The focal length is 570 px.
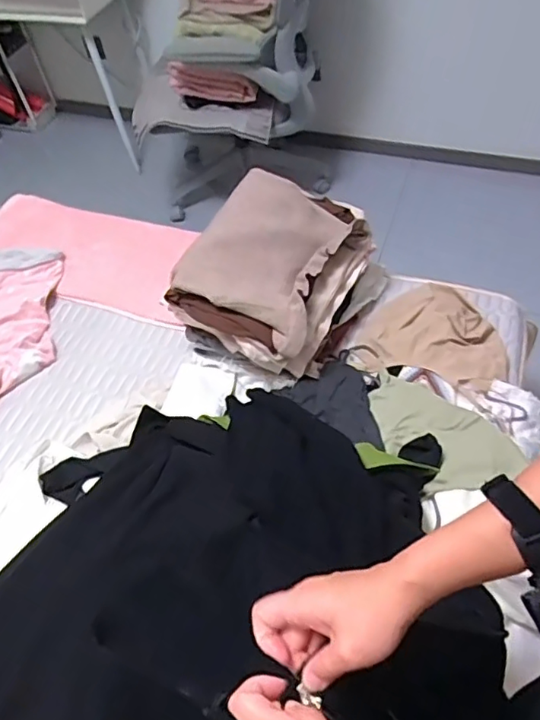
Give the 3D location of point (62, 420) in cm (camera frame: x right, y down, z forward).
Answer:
(-39.0, 11.4, 109.2)

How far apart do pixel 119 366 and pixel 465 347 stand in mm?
676

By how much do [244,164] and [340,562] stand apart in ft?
5.328

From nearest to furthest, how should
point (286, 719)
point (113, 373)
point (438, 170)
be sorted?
point (286, 719) → point (113, 373) → point (438, 170)

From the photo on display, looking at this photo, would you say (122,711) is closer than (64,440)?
Yes

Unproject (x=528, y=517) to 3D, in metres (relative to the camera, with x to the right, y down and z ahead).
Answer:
(0.175, 0.106, 0.386)

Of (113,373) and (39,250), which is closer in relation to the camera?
(113,373)

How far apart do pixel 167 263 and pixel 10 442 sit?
48.7 cm

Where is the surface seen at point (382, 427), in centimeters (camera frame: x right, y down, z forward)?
(17.9, 10.7, 90.3)

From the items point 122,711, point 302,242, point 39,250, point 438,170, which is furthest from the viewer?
point 438,170

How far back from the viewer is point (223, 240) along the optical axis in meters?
0.987

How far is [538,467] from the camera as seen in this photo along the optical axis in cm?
39.2

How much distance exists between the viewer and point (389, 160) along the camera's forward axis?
7.132ft

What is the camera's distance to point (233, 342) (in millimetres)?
990

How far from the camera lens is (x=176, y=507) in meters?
0.761

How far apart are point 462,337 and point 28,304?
889 millimetres

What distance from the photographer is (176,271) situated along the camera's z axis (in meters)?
0.979

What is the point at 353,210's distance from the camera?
1081mm

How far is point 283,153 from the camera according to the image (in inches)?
81.50

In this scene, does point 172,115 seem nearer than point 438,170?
Yes

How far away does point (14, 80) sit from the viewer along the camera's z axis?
216.2cm

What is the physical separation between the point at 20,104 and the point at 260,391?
1.958 metres

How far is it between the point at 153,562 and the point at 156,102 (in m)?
1.333
